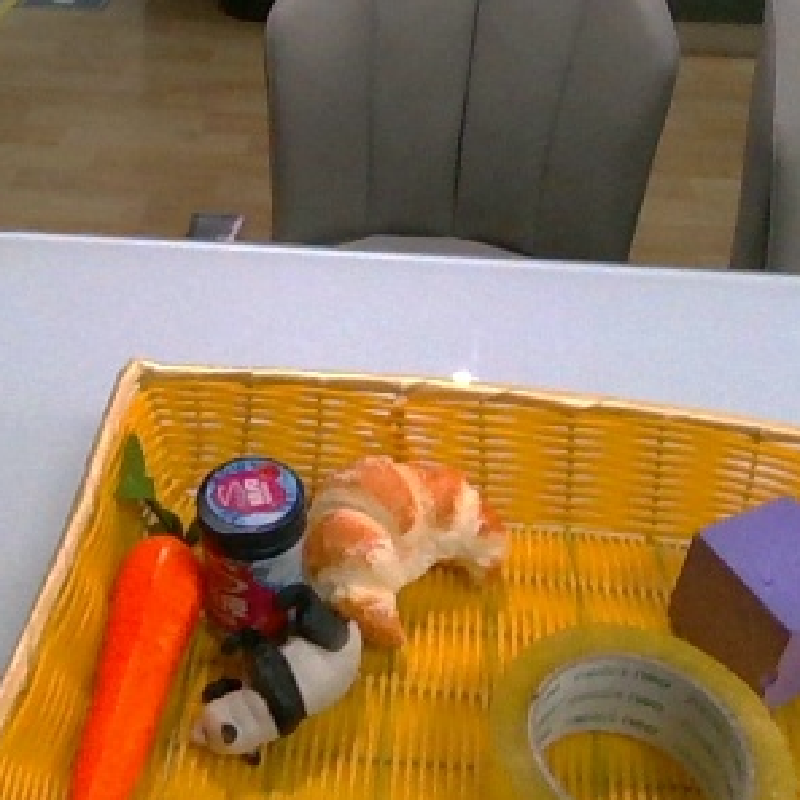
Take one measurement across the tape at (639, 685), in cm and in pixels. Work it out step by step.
Real size ≈ 11.2 cm
Edges: (483, 773), (793, 773)
Apparent size = 793 − 483 = 310 px
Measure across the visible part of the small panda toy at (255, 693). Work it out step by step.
Real size ≈ 7.7 cm
Edges: (200, 744), (340, 618)
Apparent size = √((340 − 200)² + (744 − 618)²) = 188 px
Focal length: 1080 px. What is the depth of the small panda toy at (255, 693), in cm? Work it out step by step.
Depth = focal length × real size / apparent size = 1080 × 7.7 / 188 = 44.2 cm
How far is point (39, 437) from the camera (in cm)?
64.3
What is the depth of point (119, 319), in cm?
75.1
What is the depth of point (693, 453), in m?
0.549
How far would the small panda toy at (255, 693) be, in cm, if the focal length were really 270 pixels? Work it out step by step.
Depth = focal length × real size / apparent size = 270 × 7.7 / 188 = 11.1 cm
